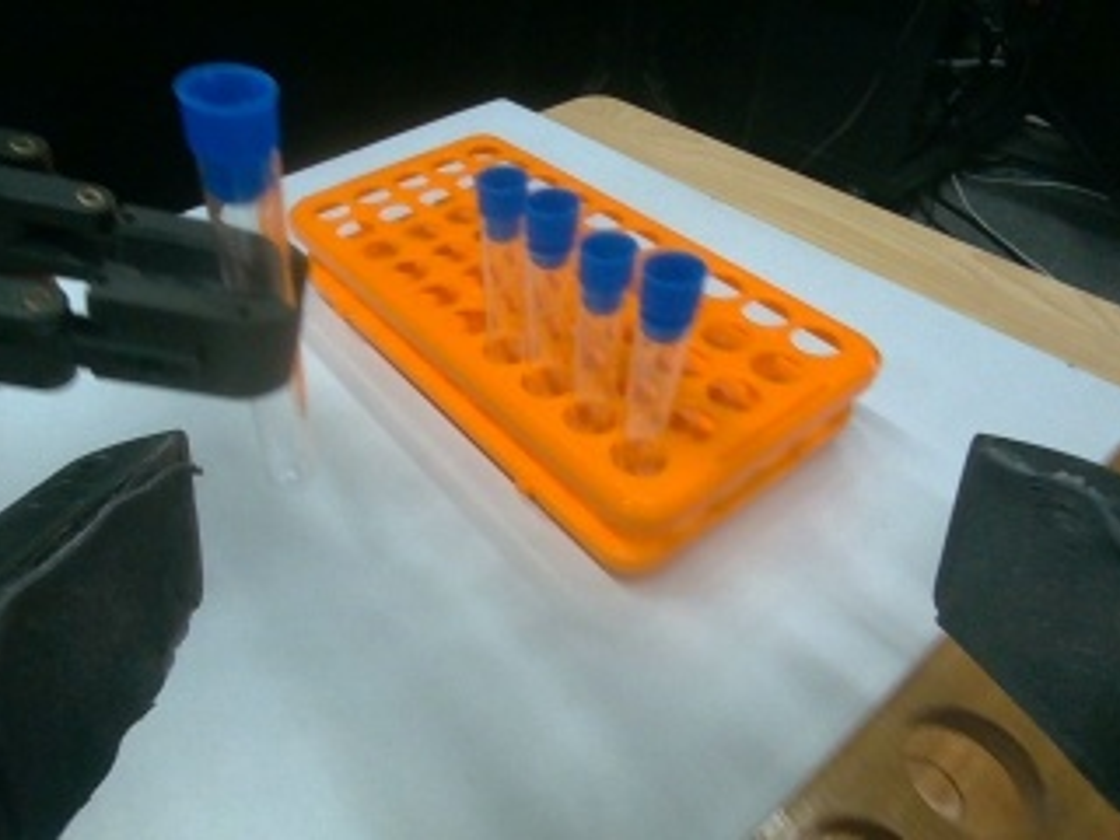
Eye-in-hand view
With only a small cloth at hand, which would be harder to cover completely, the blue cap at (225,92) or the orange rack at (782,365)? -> The orange rack.
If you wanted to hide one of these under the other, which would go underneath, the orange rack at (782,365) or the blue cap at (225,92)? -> The blue cap.
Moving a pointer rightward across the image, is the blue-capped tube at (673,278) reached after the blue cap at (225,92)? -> Yes.
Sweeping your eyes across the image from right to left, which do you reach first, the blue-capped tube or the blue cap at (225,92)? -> The blue-capped tube.
